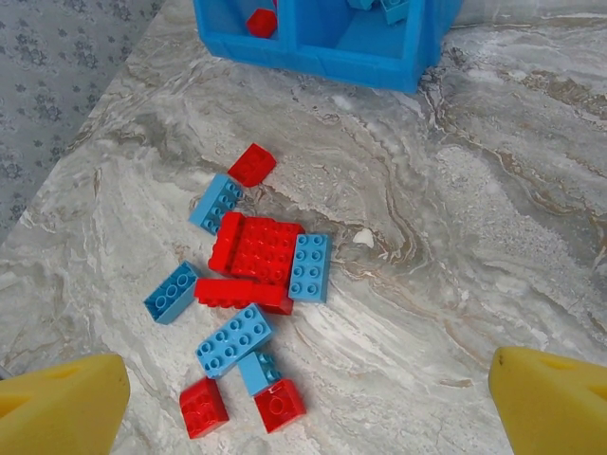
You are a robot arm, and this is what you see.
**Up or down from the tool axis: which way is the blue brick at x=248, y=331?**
Down

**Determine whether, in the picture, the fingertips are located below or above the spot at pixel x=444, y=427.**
Above

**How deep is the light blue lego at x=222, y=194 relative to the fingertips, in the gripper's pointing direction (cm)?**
32.0 cm

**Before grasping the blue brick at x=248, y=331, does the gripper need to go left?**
Yes

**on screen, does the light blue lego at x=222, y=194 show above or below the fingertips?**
Above

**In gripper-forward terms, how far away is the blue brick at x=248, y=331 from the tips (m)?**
0.185 m

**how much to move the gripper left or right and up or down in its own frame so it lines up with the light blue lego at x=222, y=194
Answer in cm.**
Left by 9.2 cm; down by 7.1 cm

